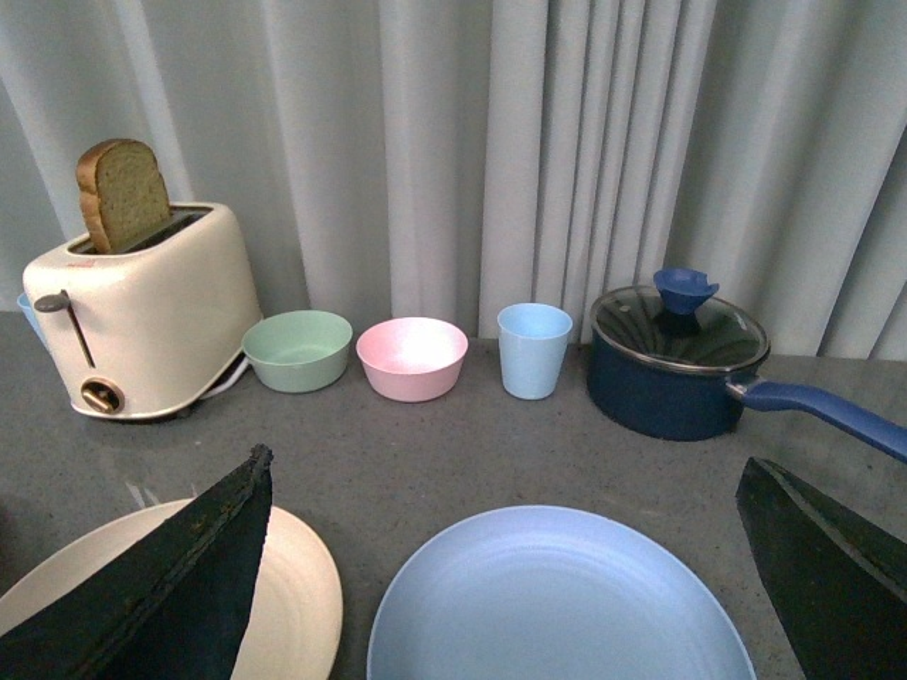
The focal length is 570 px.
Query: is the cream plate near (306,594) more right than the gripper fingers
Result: No.
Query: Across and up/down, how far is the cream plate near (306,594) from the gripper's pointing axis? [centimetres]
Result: Left 10.5 cm / down 25.6 cm.
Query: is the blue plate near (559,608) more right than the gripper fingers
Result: Yes.
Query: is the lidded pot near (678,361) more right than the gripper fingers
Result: Yes.
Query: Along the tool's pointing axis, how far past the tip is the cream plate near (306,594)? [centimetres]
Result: 16.2 cm.
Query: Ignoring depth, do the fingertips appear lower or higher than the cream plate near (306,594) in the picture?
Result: Higher.
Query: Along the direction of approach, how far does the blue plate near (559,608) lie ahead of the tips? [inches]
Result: 6.4 in.
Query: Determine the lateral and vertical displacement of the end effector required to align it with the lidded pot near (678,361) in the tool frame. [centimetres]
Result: Right 18.6 cm / down 18.7 cm.
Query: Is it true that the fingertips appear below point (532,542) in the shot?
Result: No.
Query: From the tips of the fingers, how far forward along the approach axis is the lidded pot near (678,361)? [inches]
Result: 13.5 in.
